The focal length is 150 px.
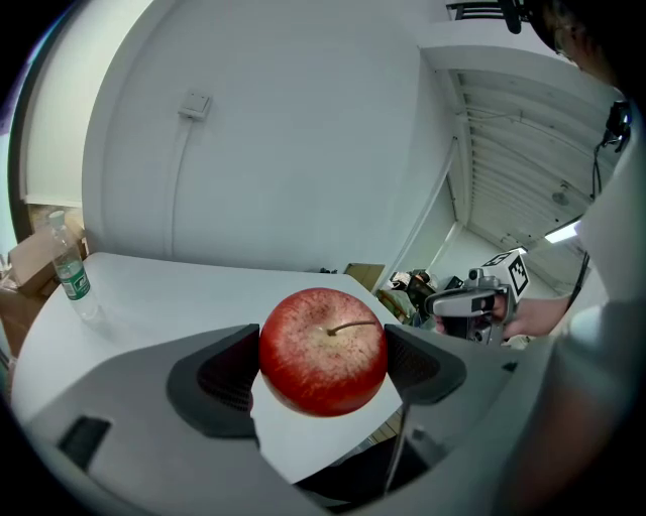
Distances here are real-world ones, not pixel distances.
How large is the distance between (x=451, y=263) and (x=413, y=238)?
407.0 centimetres

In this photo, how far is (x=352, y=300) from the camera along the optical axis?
0.266ft

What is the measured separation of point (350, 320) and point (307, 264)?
2.606ft

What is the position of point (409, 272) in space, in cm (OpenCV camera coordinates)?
(196.1, 36.4, 321.3)

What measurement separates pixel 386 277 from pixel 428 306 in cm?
164.5

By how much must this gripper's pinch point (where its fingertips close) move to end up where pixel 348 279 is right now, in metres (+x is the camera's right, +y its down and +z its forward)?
(0.122, 0.066, 0.670)

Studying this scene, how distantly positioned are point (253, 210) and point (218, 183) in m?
0.158

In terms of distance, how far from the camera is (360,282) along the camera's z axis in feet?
4.440

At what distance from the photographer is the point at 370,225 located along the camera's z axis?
1012mm

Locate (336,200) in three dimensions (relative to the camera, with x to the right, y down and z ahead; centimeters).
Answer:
(6.5, -28.5, 73.4)

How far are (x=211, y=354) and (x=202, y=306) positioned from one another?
0.391 meters

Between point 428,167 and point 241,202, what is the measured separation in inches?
58.76

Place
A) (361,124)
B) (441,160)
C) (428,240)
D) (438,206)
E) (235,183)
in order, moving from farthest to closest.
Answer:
1. (428,240)
2. (438,206)
3. (441,160)
4. (361,124)
5. (235,183)

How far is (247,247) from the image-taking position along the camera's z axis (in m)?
0.600

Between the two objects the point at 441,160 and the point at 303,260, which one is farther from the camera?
the point at 441,160

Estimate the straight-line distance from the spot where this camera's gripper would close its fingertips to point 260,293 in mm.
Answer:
401

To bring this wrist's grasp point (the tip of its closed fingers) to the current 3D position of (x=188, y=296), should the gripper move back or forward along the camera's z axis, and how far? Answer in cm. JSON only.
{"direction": "forward", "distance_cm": 20.3}

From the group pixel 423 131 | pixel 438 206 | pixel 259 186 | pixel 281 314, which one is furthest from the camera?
pixel 438 206

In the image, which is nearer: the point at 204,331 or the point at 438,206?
the point at 204,331

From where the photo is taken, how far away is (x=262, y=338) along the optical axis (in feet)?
0.223

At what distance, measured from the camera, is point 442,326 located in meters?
0.187

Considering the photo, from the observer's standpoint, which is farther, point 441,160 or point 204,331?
point 441,160

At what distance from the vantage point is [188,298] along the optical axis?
0.308 metres

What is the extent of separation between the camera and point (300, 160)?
0.531 metres

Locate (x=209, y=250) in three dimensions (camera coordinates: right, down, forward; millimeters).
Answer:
(-441, -25, 508)

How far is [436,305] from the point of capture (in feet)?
0.546

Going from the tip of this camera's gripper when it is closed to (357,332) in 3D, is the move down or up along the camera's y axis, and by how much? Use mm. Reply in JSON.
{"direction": "up", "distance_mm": 18}
